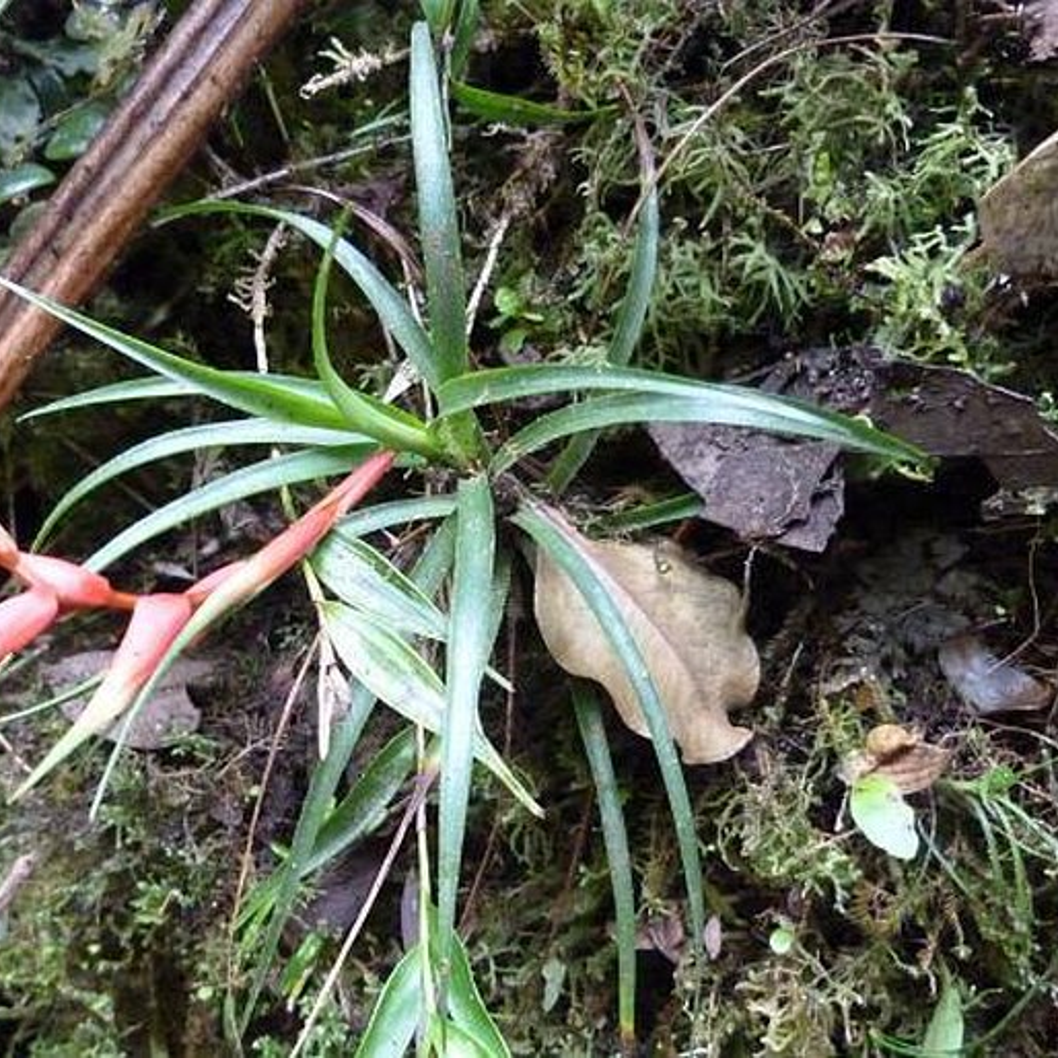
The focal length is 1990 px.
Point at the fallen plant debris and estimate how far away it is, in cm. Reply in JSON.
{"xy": [665, 641], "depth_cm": 56.3}
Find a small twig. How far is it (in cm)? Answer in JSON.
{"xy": [260, 799], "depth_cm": 62.2}
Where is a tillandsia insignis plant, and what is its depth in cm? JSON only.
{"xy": [394, 595], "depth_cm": 53.4}
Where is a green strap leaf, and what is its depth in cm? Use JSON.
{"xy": [330, 781], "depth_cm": 54.0}
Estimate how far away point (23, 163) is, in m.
0.66
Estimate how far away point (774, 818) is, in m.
0.56
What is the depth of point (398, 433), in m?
0.54
